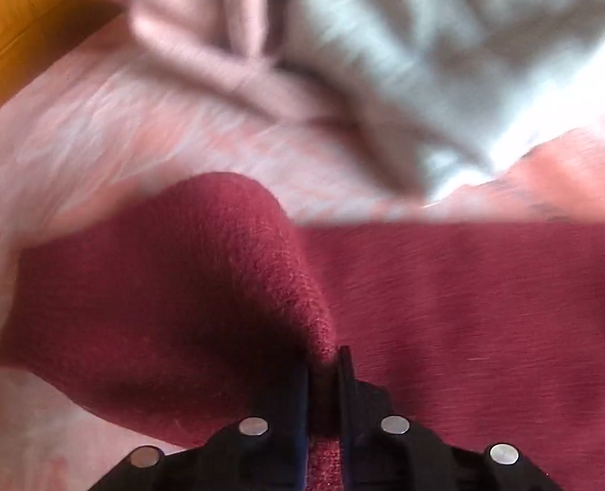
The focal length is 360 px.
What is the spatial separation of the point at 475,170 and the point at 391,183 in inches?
1.83

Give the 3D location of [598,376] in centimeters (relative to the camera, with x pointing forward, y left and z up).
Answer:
(10.8, -13.1, -5.6)

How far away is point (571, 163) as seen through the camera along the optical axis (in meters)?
0.188

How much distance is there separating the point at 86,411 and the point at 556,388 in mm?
206

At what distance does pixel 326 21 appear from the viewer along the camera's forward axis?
179mm

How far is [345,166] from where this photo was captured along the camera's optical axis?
0.624 feet

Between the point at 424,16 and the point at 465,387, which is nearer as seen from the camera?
the point at 465,387

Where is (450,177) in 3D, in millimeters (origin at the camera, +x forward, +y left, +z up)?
(171, -77, 37)

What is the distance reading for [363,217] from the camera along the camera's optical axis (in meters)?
0.173

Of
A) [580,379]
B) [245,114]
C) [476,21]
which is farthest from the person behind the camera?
[245,114]

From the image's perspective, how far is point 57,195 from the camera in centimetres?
19.8

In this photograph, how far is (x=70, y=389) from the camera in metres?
0.125

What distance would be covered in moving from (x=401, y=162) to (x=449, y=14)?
88 millimetres

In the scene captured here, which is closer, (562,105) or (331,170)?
(562,105)

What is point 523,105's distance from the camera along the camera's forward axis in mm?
134

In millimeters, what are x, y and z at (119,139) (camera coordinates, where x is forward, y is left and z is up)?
(218, 129, 76)

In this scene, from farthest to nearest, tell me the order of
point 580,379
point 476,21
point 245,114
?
point 245,114 → point 476,21 → point 580,379

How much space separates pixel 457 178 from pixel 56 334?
0.714ft

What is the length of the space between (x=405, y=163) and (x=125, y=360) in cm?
16.4

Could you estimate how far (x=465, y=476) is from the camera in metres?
0.060

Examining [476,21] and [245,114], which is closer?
[476,21]

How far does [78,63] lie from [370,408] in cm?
43.7

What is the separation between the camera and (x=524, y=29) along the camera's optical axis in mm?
121
